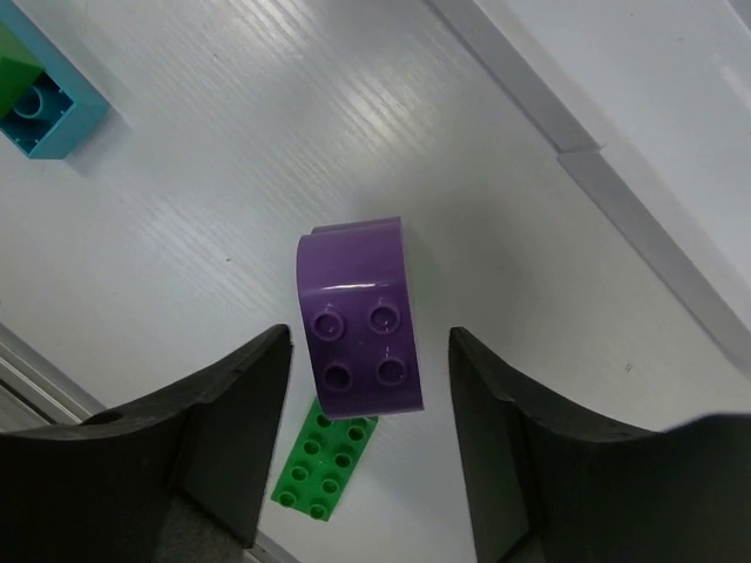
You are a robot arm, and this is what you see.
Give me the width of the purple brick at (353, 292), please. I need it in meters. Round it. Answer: 0.03 metres
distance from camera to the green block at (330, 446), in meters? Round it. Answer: 0.22 metres
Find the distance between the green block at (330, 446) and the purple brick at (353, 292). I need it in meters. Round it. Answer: 0.12 metres
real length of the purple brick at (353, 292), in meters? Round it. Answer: 0.06 metres
